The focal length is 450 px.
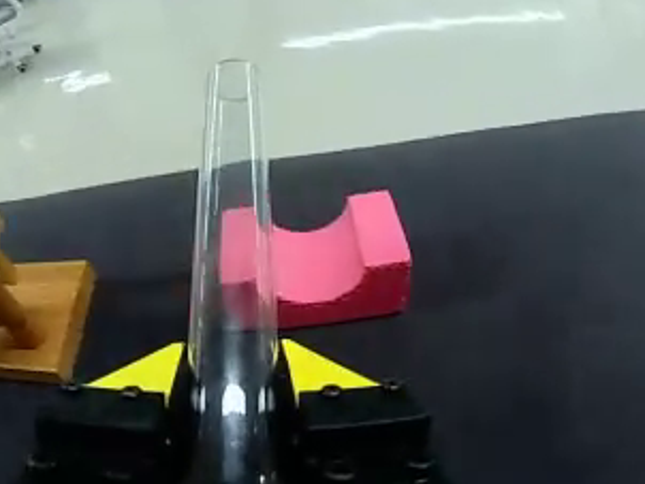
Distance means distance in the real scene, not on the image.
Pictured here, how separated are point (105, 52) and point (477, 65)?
2.141 metres

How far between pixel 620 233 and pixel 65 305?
0.305 m

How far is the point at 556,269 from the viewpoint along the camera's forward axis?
214 mm

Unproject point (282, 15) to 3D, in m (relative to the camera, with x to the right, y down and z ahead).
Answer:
(-0.208, -1.369, 2.493)

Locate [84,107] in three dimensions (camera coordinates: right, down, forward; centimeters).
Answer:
(-115.5, -64.6, 191.5)

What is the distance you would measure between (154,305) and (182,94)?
1933mm

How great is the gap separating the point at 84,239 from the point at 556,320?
0.261m

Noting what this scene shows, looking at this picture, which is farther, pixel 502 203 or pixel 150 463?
pixel 502 203

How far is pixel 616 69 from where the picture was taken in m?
1.977

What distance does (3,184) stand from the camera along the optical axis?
1552 mm

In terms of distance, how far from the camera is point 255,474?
9.1 cm

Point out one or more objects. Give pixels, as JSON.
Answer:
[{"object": "test tube", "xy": [227, 222]}]

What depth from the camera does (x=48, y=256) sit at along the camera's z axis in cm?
23.3

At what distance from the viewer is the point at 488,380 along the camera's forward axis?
0.180 meters

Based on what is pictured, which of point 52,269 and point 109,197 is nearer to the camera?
point 52,269

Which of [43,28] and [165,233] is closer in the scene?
[165,233]

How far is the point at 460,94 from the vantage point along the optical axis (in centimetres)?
185.2

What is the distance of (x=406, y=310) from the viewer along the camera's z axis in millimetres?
206
